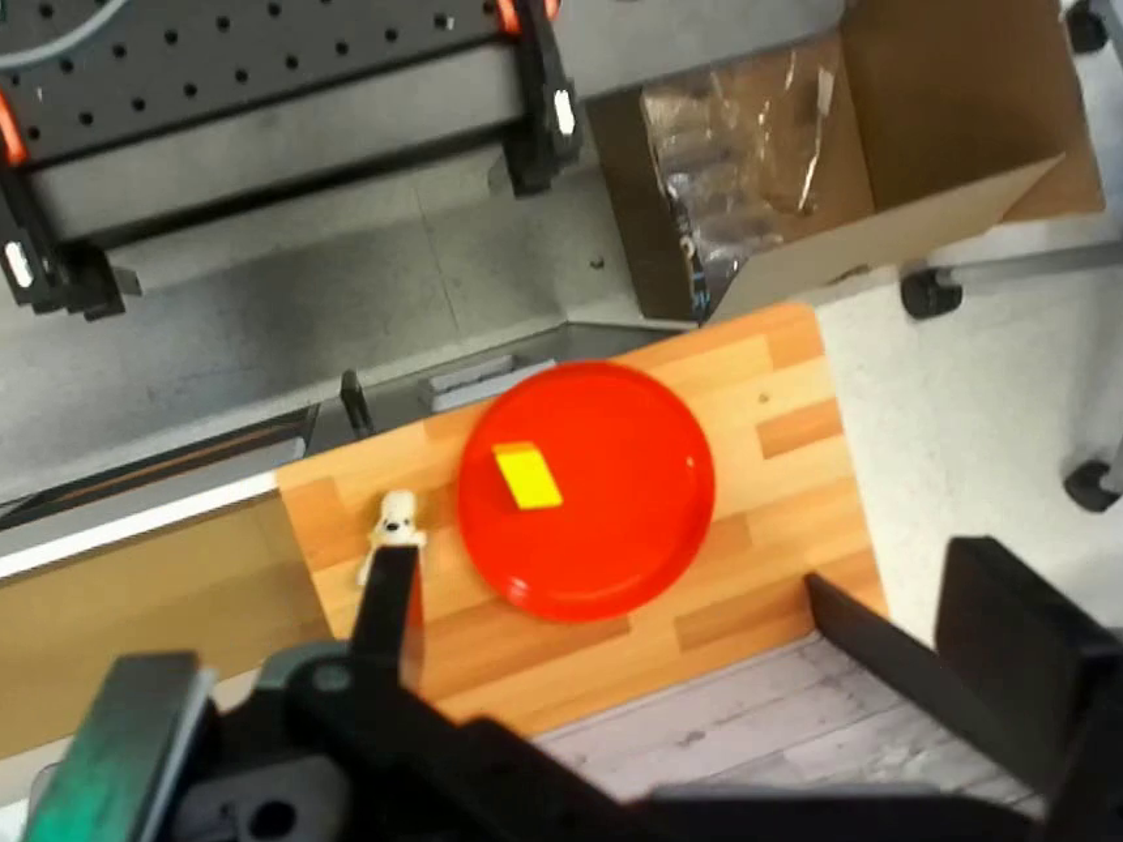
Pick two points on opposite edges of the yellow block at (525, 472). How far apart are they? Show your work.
Real size ≈ 5.0 cm
Endpoints: (510, 442), (543, 508)
Size in the image = √((543 − 510)² + (508 − 442)²) = 74 px
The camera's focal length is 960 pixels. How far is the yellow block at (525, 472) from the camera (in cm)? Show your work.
Depth = focal length × real size / size in the image = 960 × 5.0 / 74 = 64.9 cm
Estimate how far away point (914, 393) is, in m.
1.335
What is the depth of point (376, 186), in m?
1.147
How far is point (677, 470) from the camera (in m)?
0.660
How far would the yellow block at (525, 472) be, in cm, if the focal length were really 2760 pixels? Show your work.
Depth = focal length × real size / size in the image = 2760 × 5.0 / 74 = 186.5 cm
